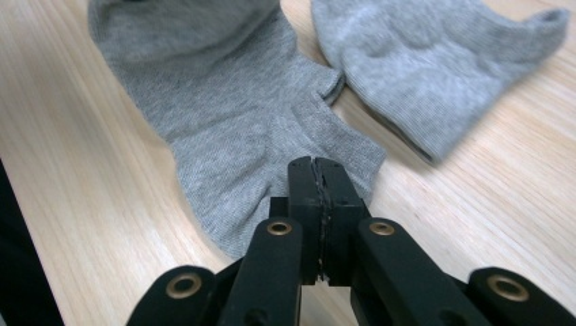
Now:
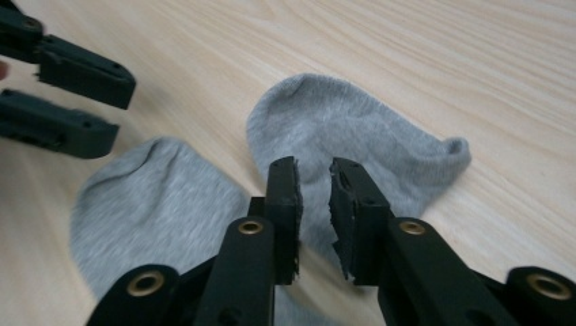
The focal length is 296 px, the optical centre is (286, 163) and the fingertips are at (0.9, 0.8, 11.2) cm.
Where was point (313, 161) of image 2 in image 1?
[382, 33]
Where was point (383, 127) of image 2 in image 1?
[464, 3]
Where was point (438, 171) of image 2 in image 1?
[528, 43]
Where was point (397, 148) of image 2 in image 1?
[479, 22]
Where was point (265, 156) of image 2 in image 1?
[329, 32]
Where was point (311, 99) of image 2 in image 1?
out of view
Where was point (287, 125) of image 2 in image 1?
[352, 7]
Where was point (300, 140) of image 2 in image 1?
[369, 14]
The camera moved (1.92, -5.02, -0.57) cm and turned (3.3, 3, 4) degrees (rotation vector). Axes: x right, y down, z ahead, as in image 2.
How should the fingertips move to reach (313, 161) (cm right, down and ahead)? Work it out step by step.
Match in image 1: (382, 33)
Lens distortion: small
Without the rotation = (382, 33) rotated by (-3.3, -3, -4) degrees = (355, 49)
Disparity in y = 49 - 161 = -112 px
Pixels from centre = 49 - 163 = -114 px
Depth = (focal length * move down - pixels from centre * move ahead) / disparity = (296 * (-5.02) - (-114) * (-0.57)) / (-112) = (-1485.92 - 64.98) / (-112) = -1550.9 / (-112) = 13.8 cm
Right of the camera = (x - centre x) * depth / focal length = (313 - 286) * 13.8 / 296 = 1.3 cm
Down from the camera = (y - centre y) * depth / focal length = (161 - 163) * 13.8 / 296 = -0.1 cm
Offset = (right, down, depth) - fingertips = (1.3, -0.1, 13.8) - (0.9, 0.8, 11.2) = (0.4, -0.9, 2.6) cm
If I closed now, would that point be between the fingertips? no
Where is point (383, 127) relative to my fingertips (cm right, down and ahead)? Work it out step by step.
Match in image 1: (464, 3)
Lens distortion: small
Without the rotation = (464, 3) rotated by (-3.3, -3, -4) degrees = (429, 18)
Disparity in y = 18 - 127 = -109 px
Pixels from centre = 18 - 163 = -145 px
Depth = (focal length * move down - pixels from centre * move ahead) / disparity = (296 * (-5.02) - (-145) * (-0.57)) / (-109) = (-1485.92 - 82.65) / (-109) = -1568.57 / (-109) = 14.4 cm
Right of the camera = (x - centre x) * depth / focal length = (383 - 286) * 14.4 / 296 = 4.7 cm
Down from the camera = (y - centre y) * depth / focal length = (127 - 163) * 14.4 / 296 = -1.8 cm
Offset = (right, down, depth) - fingertips = (4.7, -1.8, 14.4) - (0.9, 0.8, 11.2) = (3.8, -2.6, 3.2) cm
If I closed now, would that point be between the fingertips? no
